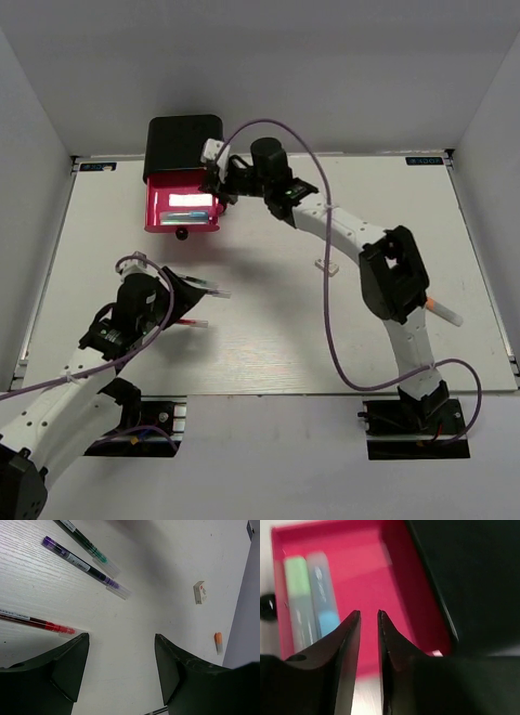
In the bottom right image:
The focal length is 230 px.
Operator: Follow the gripper's pointing line: does it get within 4 centimetres of the light-blue bar at (322, 593)?
a. No
b. Yes
Robot: a
Operator: my fingertips and the mint-green bar at (299, 593): how far apart?
a. 4.2 centimetres
b. 6.8 centimetres
c. 10.9 centimetres
d. 2.6 centimetres
Robot: c
Operator: how much do we shift the wrist sideways to center the fingers on the knob at (265, 606)
a. 10.2 centimetres left
b. 10.2 centimetres right
Robot: a
Operator: Tell me the distance between the camera and the knob at (265, 606).
a. 21.8 centimetres
b. 12.6 centimetres
Robot: a
